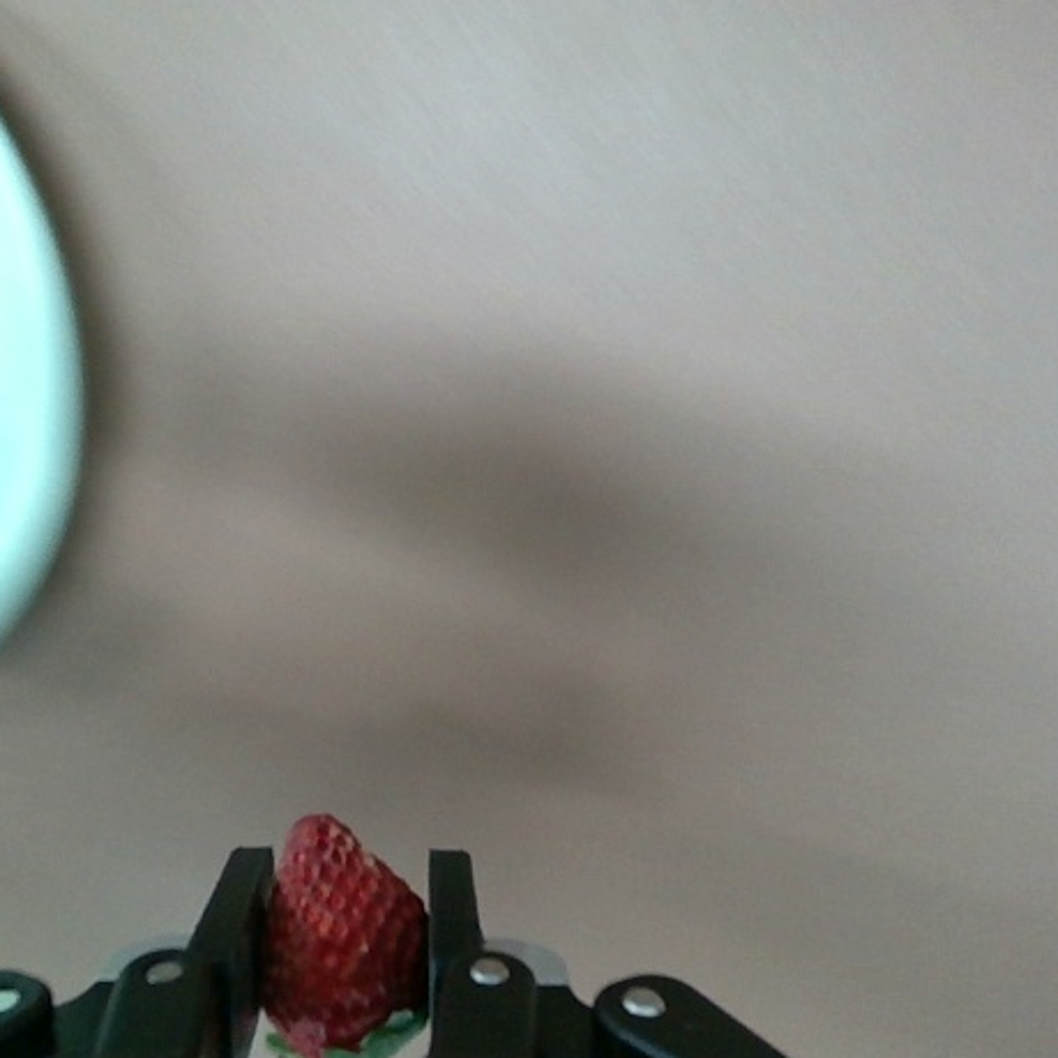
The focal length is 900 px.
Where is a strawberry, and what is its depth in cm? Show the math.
Position in the image: (333, 934)
Endpoints: (344, 824), (344, 1049)
Size in pixels = 1049 - 824 = 225 px
True size ≈ 3.4 cm
Distance from the camera = focal length * true size / size in pixels = 900 * 3.4 / 225 = 13.6 cm
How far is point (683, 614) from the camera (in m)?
0.222
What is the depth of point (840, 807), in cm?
23.2
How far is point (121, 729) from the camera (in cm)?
25.3
